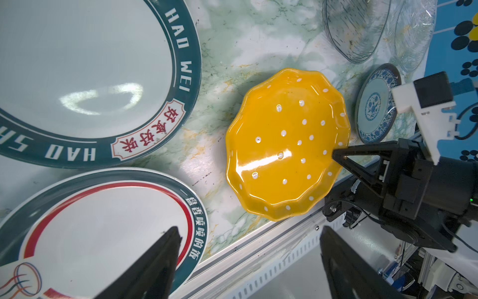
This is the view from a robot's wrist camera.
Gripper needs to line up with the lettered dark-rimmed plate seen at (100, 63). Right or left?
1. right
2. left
2
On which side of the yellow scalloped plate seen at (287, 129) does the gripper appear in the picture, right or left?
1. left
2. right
1
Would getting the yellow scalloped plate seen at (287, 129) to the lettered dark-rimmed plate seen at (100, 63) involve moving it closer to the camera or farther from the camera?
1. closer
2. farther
1
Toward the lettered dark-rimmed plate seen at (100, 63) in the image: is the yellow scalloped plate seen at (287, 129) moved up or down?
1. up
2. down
1
